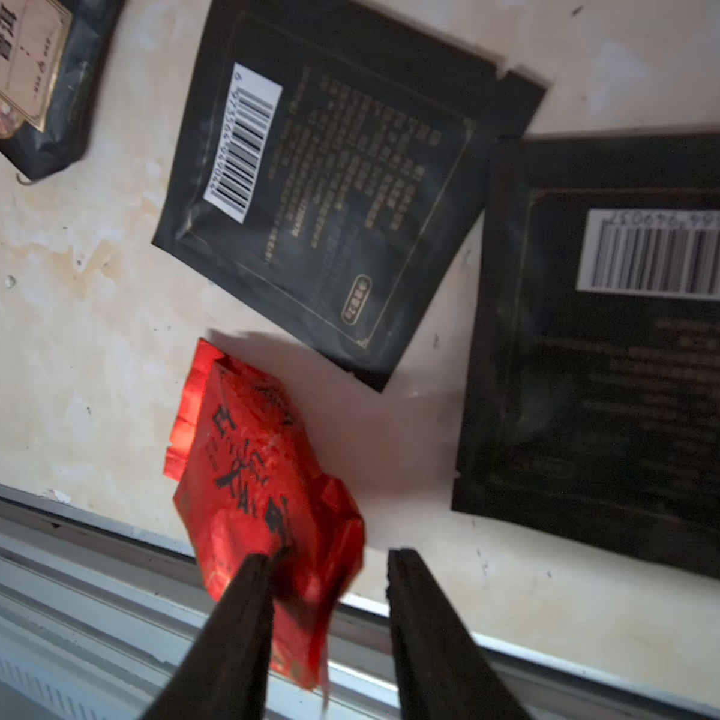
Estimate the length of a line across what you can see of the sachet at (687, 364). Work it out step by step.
Actual size ≈ 9.1 cm
Edges: (662, 564), (716, 133)
Apparent size = sqrt((716 - 662)^2 + (564 - 133)^2) = 434 px
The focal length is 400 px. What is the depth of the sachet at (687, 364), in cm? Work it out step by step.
Distance from the camera = focal length * actual size / apparent size = 400 * 9.1 / 434 = 8.4 cm
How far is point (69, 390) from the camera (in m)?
0.186
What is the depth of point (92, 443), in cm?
18.9
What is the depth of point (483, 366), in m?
0.107
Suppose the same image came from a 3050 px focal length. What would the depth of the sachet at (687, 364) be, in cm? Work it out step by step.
Distance from the camera = focal length * actual size / apparent size = 3050 * 9.1 / 434 = 64.0 cm
